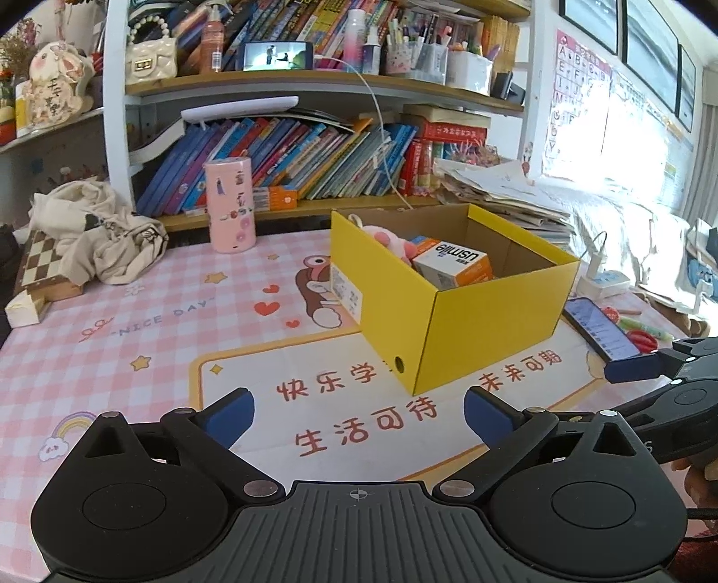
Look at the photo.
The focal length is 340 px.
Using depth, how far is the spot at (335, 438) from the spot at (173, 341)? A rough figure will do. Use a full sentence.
The real-world distance between the spot at (335, 438) and the spot at (173, 341) is approximately 0.24 m.
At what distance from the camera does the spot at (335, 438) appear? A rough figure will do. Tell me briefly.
The spot at (335, 438) is at a depth of 0.28 m.
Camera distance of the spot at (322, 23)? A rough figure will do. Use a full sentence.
Measured from the camera, the spot at (322, 23) is 0.52 m away.
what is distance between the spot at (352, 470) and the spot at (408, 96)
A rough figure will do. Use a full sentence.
The segment joining the spot at (352, 470) and the spot at (408, 96) has a length of 0.79 m.
